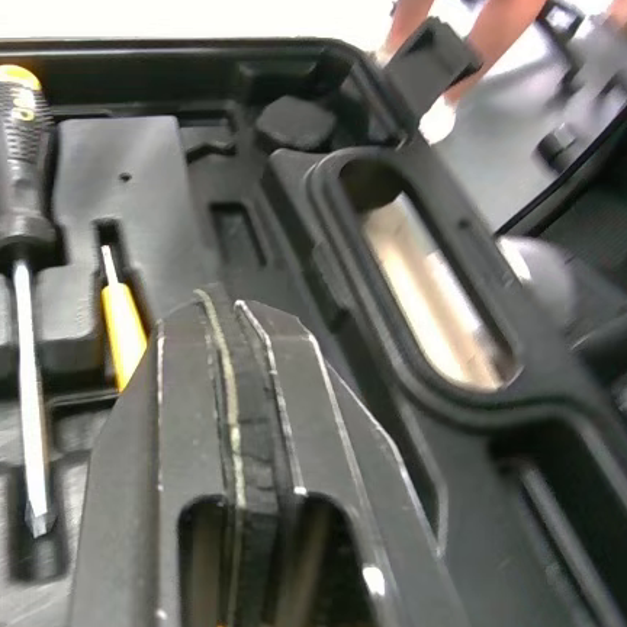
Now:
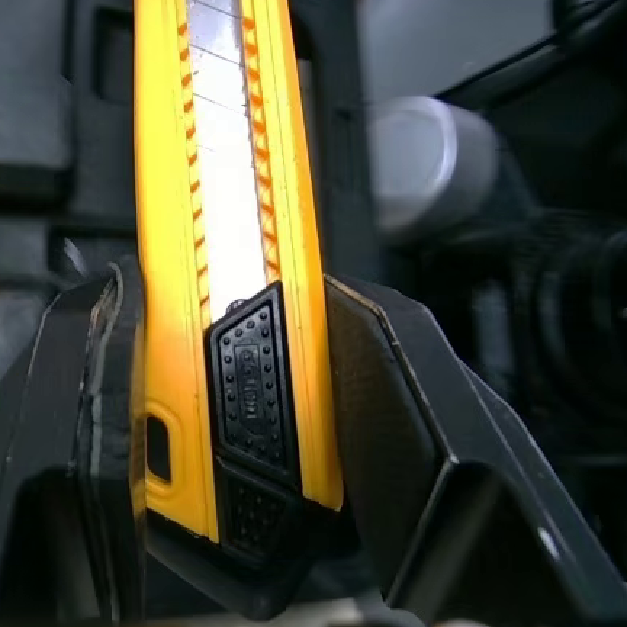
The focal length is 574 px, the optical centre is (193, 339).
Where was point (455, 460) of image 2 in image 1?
on the gripper
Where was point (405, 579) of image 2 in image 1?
on the gripper
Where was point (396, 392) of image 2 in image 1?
on the gripper
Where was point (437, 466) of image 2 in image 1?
on the gripper
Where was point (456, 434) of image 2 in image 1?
on the gripper
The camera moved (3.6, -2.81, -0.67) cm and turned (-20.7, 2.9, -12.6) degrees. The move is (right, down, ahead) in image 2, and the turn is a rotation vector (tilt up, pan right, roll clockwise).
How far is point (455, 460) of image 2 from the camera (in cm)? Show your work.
In image 1: it moves with the camera, so can't triangulate
Depth ≈ 5.9 cm
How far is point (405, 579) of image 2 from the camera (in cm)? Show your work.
In image 1: it moves with the camera, so can't triangulate
Depth ≈ 6.7 cm
